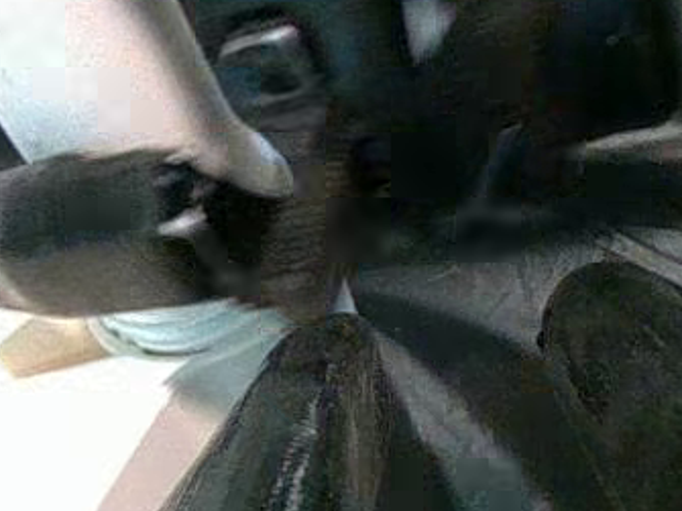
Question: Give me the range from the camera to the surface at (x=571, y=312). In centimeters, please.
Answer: Somewhere near 9.8 centimeters.

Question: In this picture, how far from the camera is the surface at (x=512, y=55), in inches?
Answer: Approximately 3.8 inches.

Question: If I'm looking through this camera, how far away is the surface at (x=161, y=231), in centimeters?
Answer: Close to 9.4 centimeters.

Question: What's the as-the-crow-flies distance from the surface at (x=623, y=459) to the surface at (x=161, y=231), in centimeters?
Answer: approx 5.5 centimeters

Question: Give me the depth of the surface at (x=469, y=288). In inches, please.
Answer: Somewhere near 7.3 inches.

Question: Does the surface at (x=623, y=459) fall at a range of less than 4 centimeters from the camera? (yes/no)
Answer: no

